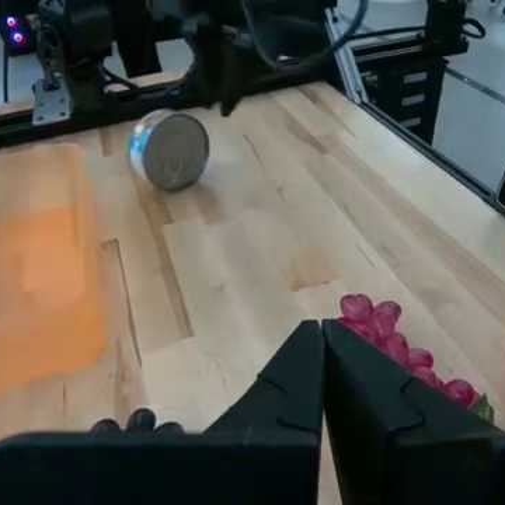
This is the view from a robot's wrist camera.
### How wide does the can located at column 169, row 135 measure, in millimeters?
approx. 84 millimeters

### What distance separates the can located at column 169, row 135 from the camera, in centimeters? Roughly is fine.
approx. 48 centimeters

